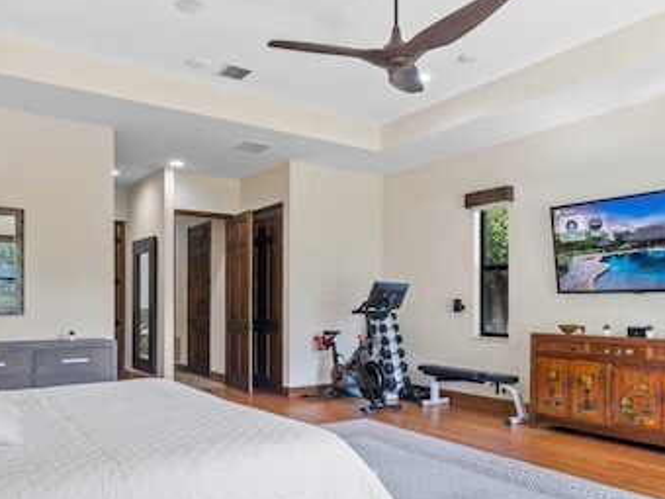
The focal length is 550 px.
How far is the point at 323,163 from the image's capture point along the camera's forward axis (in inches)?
270

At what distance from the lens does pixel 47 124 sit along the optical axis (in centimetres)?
477

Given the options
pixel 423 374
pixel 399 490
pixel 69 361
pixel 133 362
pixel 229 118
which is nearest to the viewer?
pixel 399 490

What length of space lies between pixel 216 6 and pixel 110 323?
2884 mm

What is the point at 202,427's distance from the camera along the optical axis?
2.02 meters

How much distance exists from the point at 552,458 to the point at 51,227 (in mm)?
4518

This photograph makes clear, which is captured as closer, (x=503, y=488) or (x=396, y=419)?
(x=503, y=488)

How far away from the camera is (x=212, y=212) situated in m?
7.45

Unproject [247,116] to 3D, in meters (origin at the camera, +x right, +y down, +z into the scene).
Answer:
(-0.83, -1.22, 5.27)

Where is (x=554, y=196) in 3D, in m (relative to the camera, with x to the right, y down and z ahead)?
(2.12, -0.47, 5.71)

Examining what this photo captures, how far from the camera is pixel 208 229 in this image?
26.9 feet

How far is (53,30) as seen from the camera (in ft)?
12.9

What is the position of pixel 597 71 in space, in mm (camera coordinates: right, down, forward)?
(1927, -1280, 4498)

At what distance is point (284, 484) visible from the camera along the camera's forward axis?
169 cm

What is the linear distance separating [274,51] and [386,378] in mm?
3355

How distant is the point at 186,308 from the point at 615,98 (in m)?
6.46

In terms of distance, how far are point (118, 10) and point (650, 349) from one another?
4638 millimetres

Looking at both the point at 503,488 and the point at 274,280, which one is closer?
the point at 503,488

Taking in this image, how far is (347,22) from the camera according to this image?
4.09 metres

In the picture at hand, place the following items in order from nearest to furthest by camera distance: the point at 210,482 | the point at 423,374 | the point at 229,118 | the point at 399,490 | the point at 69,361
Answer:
1. the point at 210,482
2. the point at 399,490
3. the point at 69,361
4. the point at 229,118
5. the point at 423,374

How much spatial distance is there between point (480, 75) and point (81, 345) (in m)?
4.12

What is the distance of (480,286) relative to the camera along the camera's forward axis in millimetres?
6358

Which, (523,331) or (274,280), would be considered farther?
(274,280)
